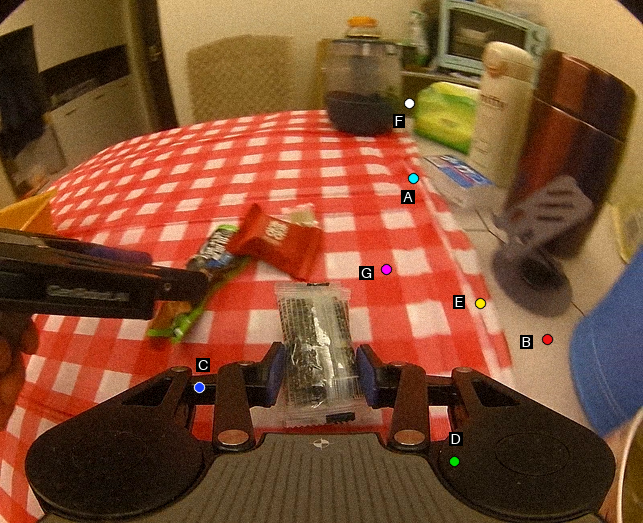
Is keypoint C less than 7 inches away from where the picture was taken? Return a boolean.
true
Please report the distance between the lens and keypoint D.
~1.8 inches
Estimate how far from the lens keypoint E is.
~8.0 inches
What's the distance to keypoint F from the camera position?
~44.6 inches
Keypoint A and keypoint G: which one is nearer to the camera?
keypoint G
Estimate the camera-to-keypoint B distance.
~7.1 inches
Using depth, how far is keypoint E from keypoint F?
~49.3 inches
